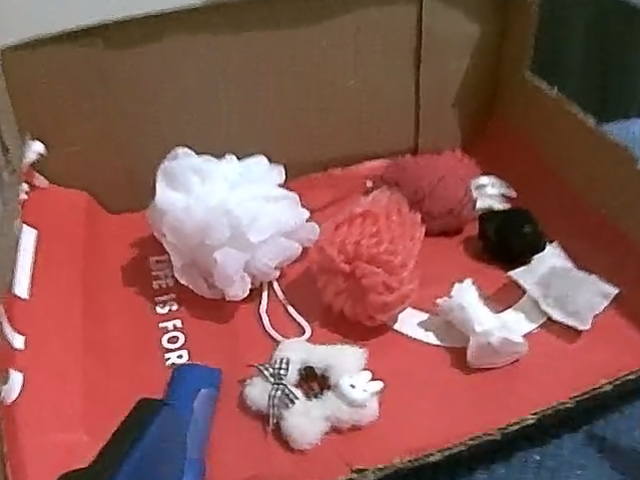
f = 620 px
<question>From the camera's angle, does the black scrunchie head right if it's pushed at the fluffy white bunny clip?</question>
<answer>no</answer>
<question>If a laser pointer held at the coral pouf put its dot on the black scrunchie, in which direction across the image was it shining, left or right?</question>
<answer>right</answer>
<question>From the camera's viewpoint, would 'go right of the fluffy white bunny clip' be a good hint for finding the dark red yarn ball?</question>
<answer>yes</answer>
